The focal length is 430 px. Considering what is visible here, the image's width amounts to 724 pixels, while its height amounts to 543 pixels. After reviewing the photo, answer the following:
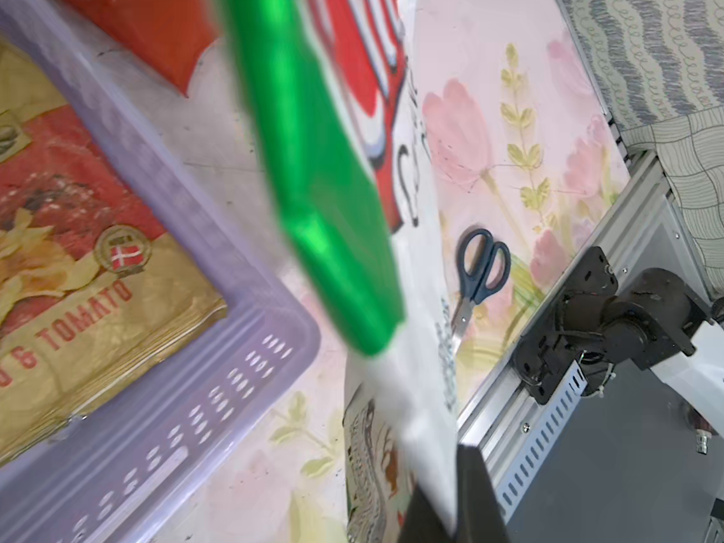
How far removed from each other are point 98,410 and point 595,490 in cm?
52.6

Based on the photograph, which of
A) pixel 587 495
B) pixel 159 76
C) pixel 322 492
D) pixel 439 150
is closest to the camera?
pixel 159 76

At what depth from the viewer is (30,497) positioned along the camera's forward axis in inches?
12.41

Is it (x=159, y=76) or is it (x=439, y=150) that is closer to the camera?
(x=159, y=76)

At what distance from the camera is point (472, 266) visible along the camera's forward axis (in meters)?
0.441

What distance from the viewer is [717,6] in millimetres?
409

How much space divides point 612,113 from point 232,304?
0.607 meters

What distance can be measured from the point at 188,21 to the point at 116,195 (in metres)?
0.122

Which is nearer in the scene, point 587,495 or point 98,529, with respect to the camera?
point 98,529

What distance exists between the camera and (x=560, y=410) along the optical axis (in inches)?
19.36

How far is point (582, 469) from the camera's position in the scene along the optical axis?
50.6 cm

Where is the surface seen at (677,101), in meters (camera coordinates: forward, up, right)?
(0.510, 0.224, 0.443)

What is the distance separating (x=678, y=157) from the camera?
558 mm

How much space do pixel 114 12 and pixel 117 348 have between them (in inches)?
7.80

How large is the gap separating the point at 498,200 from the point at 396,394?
16.75 inches

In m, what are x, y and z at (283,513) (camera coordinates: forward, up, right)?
(0.371, -0.174, -0.055)

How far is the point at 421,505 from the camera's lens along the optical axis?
0.078 metres

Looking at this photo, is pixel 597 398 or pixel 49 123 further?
pixel 597 398

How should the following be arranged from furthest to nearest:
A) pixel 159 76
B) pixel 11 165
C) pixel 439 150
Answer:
pixel 439 150 > pixel 159 76 > pixel 11 165

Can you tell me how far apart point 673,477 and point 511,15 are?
2.153ft

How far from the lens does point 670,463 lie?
0.583 m

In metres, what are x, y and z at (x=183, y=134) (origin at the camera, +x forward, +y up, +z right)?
(0.337, 0.095, -0.124)

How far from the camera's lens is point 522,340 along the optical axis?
1.522ft
